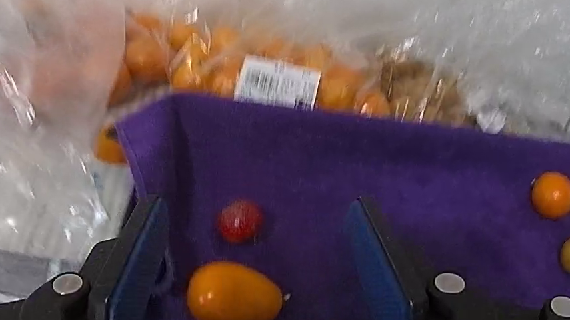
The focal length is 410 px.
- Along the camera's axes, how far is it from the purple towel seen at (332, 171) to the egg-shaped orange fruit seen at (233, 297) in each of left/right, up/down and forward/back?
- 0.057 meters left / 0.036 meters down / 0.099 meters back
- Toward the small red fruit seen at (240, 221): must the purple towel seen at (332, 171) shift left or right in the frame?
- Left
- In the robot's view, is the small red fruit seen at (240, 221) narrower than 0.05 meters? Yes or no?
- Yes
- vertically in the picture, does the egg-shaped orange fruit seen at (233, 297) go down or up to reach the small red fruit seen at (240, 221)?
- Up
